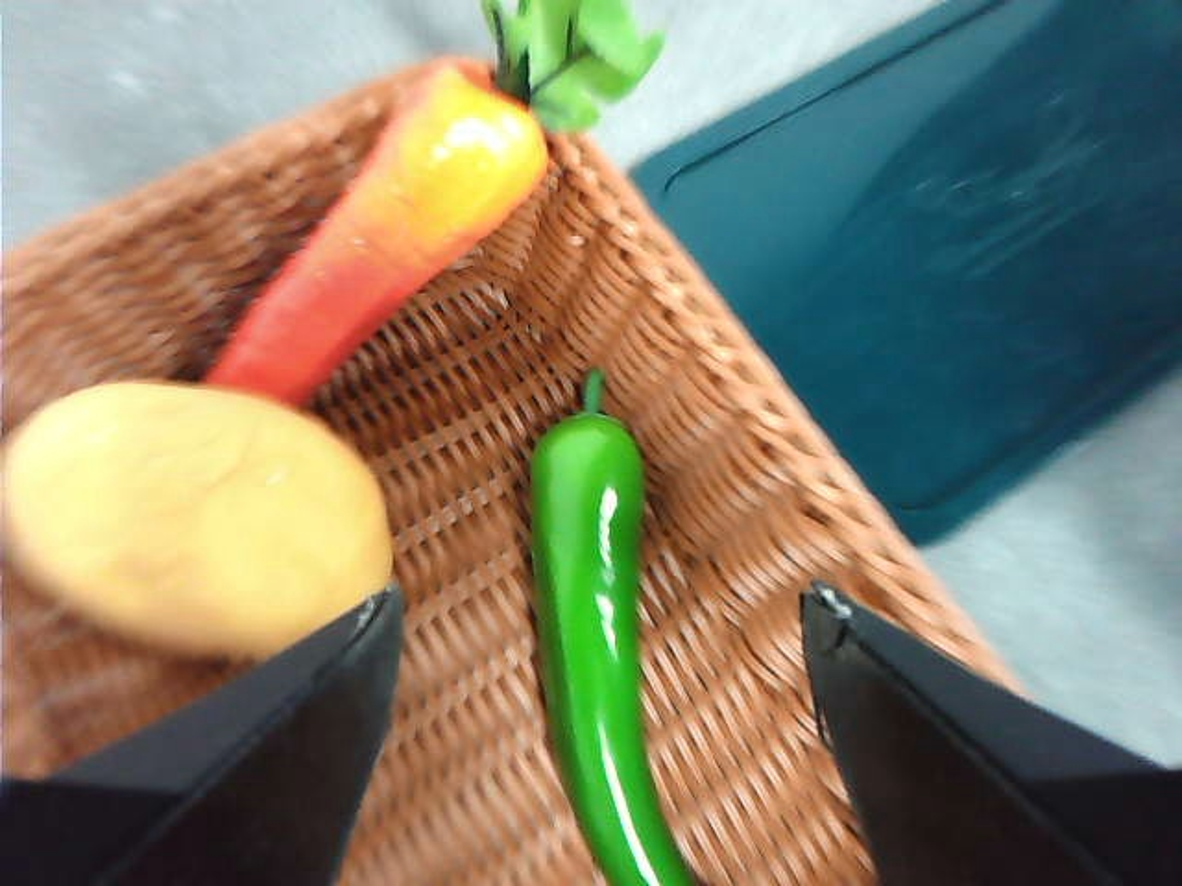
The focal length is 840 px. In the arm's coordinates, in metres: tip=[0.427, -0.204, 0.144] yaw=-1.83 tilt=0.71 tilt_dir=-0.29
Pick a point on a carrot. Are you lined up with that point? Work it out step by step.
Carrot: at (457, 157)
Where the gripper would land if lowered straight down: (597, 670)
Offset right in the image ≈ -0.038 m
Offset up in the image ≈ 0.128 m
Image right, in the arm's axes = (cos(yaw), sin(yaw)) = (cos(-1.83), sin(-1.83)) = (-0.256, -0.967)
Image up, in the arm's axes = (-sin(yaw), cos(yaw)) = (0.967, -0.256)
Move = offset right · image right + offset up · image up = -0.038 · (-0.256, -0.967) + 0.128 · (0.967, -0.256) = (0.134, 0.004) m
Goal = tip + move = (0.427, -0.204) + (0.134, 0.004) = (0.561, -0.200) m
Length of the move = √(0.134² + 0.004²) = 0.134 m
Lined up (within 0.02 m)? 0.134 ≥ 0.02, so no
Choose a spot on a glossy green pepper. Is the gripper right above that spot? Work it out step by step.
Glossy green pepper: at (588, 471)
Where the gripper would land if lowered straight down: (597, 670)
Offset right in the image ≈ -0.003 m
Offset up in the image ≈ 0.053 m
Image right, in the arm's axes = (cos(yaw), sin(yaw)) = (cos(-1.83), sin(-1.83)) = (-0.256, -0.967)
Image up, in the arm's axes = (-sin(yaw), cos(yaw)) = (0.967, -0.256)
Move = offset right · image right + offset up · image up = -0.003 · (-0.256, -0.967) + 0.053 · (0.967, -0.256) = (0.052, -0.011) m
Goal = tip + move = (0.427, -0.204) + (0.052, -0.011) = (0.479, -0.215) m
Length of the move = √(0.052² + (-0.011)²) = 0.053 m
Lined up (within 0.02 m)? 0.053 ≥ 0.02, so no
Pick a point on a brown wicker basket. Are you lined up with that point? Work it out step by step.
Brown wicker basket: at (137, 287)
Where the gripper would land if lowered straight down: (597, 670)
Offset right in the image ≈ -0.131 m
Offset up in the image ≈ 0.104 m
Image right, in the arm's axes = (cos(yaw), sin(yaw)) = (cos(-1.83), sin(-1.83)) = (-0.256, -0.967)
Image up, in the arm's axes = (-sin(yaw), cos(yaw)) = (0.967, -0.256)
Move = offset right · image right + offset up · image up = -0.131 · (-0.256, -0.967) + 0.104 · (0.967, -0.256) = (0.134, 0.100) m
Goal = tip + move = (0.427, -0.204) + (0.134, 0.100) = (0.561, -0.104) m
Length of the move = √(0.134² + 0.100²) = 0.167 m
Lined up (within 0.02 m)? 0.167 ≥ 0.02, so no
